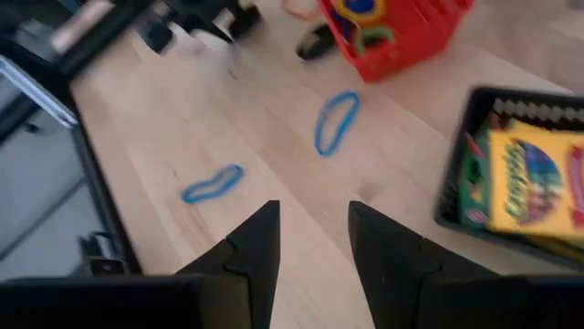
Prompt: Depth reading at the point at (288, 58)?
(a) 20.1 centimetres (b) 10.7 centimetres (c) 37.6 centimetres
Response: (c)

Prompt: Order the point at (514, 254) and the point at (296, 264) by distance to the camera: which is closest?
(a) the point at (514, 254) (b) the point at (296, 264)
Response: (a)

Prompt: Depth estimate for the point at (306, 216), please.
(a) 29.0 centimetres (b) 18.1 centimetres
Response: (a)

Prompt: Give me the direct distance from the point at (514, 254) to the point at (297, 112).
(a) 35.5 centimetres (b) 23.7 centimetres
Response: (b)

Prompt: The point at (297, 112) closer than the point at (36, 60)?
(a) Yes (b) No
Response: (a)

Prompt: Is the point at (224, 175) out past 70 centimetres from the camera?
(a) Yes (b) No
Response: (b)

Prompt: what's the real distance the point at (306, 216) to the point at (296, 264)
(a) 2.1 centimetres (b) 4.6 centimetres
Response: (b)

